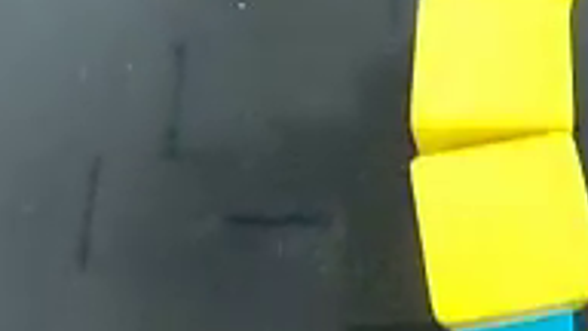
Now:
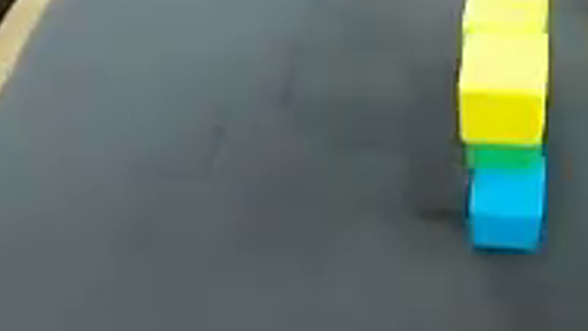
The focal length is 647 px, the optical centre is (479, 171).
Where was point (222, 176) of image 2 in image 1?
[109, 273]
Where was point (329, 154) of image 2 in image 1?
[245, 229]
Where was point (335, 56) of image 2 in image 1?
[238, 55]
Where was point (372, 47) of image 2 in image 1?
[289, 34]
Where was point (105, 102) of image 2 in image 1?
out of view
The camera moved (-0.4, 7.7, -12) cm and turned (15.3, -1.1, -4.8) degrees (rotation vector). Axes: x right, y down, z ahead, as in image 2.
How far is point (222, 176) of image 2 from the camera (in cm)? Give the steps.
Match in image 1: (109, 273)
Lens distortion: too large to triangulate
Estimated depth ≈ 31.2 cm
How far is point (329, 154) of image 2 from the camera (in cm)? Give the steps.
Match in image 1: (245, 229)
Lens distortion: too large to triangulate
Estimated depth ≈ 32.0 cm
